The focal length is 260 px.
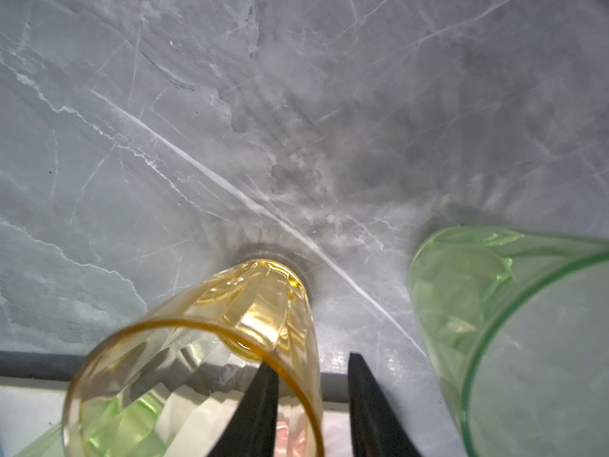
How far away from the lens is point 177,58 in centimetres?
14.9

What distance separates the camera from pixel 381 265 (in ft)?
0.526

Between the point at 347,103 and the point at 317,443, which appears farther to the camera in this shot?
the point at 347,103

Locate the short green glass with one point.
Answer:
(523, 316)

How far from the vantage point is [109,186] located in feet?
0.547

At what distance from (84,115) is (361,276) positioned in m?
0.195

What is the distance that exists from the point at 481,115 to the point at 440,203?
50 mm

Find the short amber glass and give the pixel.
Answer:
[196, 336]

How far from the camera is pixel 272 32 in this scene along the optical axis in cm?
14.2

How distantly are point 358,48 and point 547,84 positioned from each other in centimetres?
10.4

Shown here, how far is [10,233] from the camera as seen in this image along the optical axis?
17.8 centimetres

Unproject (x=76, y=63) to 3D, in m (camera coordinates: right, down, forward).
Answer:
(-0.136, -0.093, 0.155)

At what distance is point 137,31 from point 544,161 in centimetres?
24.4

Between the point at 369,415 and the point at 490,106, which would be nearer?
the point at 369,415

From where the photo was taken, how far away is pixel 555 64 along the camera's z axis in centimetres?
13.2

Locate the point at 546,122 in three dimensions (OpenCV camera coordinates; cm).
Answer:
(13.4, -5.5, 13.8)

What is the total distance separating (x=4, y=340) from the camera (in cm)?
19.4

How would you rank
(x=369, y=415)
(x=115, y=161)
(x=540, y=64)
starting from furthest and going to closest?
(x=115, y=161) → (x=540, y=64) → (x=369, y=415)

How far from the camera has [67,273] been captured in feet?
0.591
